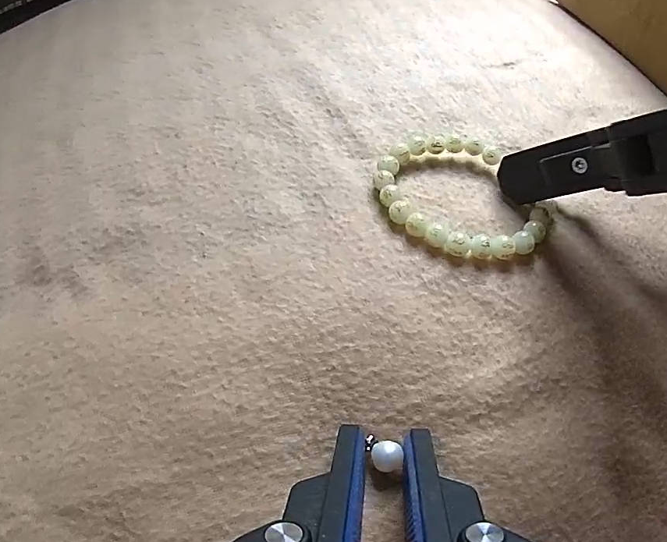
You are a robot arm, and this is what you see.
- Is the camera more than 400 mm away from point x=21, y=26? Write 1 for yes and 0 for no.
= 0
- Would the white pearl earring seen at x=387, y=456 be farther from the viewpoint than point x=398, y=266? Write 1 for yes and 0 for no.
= 0
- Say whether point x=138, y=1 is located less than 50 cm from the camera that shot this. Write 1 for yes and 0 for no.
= 1
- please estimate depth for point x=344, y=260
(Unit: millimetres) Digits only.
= 153
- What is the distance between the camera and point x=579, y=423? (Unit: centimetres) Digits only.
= 12.4
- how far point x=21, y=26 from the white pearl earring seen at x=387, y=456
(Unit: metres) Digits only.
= 0.352
